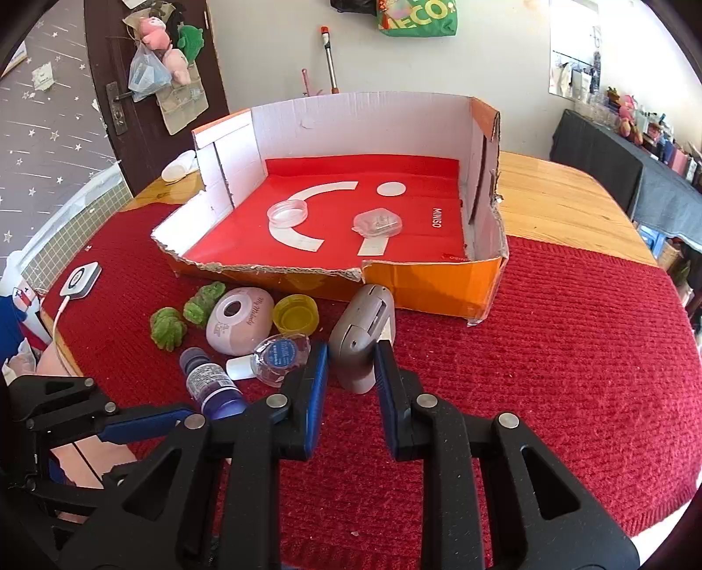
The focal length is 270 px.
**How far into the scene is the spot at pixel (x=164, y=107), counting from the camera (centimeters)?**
I'd estimate 86.6 cm.

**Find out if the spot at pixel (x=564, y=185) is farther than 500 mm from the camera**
No

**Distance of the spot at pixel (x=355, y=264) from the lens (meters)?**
Estimated at 0.205 m.

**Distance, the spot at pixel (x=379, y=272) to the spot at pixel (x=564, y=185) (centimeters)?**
I get 38.3 cm.

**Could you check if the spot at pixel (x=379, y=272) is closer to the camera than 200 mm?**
Yes

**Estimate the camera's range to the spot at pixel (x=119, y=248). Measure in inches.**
12.0 in.

